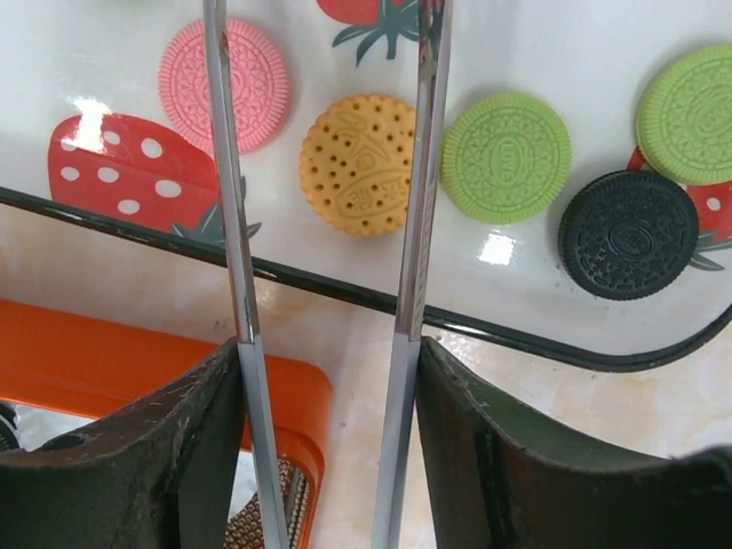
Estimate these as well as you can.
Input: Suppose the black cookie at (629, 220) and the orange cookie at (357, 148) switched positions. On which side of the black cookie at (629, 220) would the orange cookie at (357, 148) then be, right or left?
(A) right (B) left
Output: A
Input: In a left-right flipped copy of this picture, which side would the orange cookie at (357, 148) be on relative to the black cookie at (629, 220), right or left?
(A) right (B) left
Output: A
